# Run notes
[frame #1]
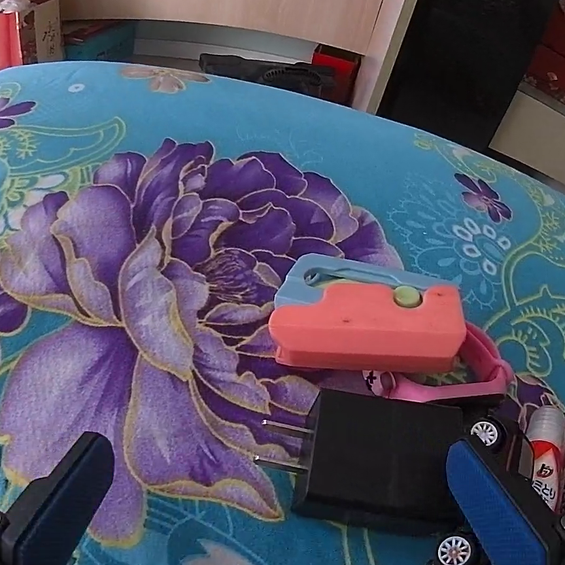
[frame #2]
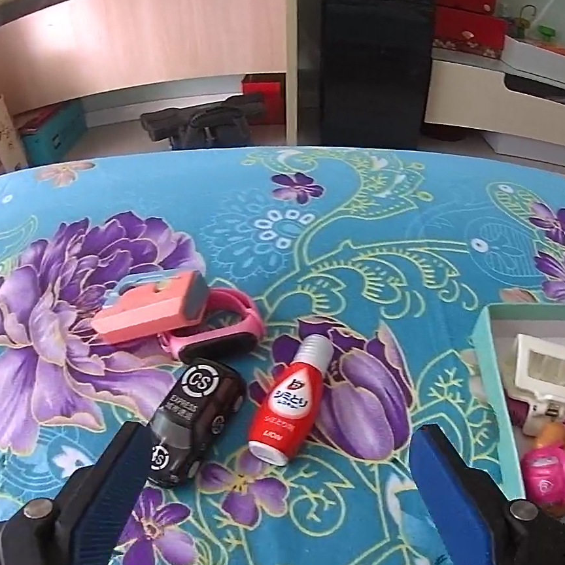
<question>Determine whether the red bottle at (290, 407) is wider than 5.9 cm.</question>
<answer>no</answer>
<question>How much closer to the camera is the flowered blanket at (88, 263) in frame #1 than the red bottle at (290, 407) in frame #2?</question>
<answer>3.3 cm</answer>
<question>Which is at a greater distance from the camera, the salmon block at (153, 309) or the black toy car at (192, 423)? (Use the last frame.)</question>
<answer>the salmon block</answer>
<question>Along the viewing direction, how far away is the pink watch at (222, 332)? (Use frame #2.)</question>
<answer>21.8 cm</answer>
